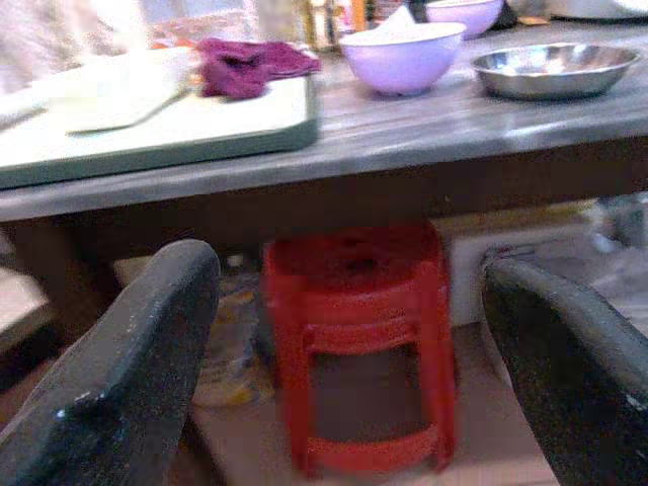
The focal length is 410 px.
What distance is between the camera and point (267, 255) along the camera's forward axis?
2.315 feet

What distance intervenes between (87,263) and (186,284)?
0.439m

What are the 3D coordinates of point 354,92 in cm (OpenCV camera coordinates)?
(3.4, -18.9, 52.9)

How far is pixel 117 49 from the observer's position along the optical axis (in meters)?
0.909

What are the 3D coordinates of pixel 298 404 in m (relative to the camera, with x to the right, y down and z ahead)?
(-0.055, 0.296, 0.737)

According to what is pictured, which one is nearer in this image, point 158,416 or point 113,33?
point 158,416

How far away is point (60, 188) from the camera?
14.66 inches

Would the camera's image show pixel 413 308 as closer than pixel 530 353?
No

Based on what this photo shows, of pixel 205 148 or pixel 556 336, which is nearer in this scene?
pixel 556 336

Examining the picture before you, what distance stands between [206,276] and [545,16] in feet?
3.379

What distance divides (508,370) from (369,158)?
282mm

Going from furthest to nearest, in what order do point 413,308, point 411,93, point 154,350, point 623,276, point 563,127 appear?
point 623,276
point 413,308
point 411,93
point 563,127
point 154,350

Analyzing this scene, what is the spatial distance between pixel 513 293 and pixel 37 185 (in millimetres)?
443

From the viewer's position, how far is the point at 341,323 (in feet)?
2.021

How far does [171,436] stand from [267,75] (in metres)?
0.475

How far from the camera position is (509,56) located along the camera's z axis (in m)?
0.491

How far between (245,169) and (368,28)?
58.2 cm

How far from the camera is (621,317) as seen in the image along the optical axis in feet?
0.228

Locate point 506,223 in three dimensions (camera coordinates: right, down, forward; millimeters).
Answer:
(419, -39, 968)

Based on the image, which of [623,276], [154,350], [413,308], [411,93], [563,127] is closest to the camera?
[154,350]

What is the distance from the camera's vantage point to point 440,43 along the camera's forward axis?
43.8cm

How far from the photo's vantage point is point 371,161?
0.356m

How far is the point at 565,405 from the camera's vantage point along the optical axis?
0.231ft
